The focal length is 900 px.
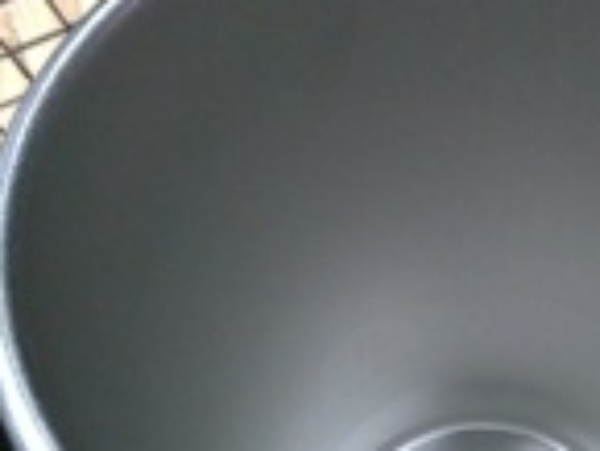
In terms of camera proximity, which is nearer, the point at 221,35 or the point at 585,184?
the point at 221,35

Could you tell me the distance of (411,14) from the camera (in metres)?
0.099

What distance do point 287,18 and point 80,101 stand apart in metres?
0.025

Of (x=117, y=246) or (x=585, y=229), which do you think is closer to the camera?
(x=117, y=246)

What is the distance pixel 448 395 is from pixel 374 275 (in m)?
0.029

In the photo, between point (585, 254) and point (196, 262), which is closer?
point (196, 262)

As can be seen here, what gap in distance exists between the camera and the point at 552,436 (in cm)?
13.9

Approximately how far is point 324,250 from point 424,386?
0.034 metres

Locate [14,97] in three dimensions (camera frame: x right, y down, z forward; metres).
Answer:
(-0.102, -0.047, 0.341)

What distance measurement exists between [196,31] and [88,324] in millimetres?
30

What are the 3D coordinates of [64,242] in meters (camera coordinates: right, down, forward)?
(-0.020, 0.001, 0.082)

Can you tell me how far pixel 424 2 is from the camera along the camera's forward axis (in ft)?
0.321

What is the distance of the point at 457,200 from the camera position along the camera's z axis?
12.0 cm

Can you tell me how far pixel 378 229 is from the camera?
12.1 cm

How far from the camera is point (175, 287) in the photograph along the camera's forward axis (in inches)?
3.83

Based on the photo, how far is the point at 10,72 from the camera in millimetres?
349

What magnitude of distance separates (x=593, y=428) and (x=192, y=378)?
2.61 inches

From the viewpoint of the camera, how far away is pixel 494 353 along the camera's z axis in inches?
5.36

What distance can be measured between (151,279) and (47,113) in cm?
2.2

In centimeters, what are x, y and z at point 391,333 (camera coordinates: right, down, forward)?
(1.4, 1.6, 13.2)

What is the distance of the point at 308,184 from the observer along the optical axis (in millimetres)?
111
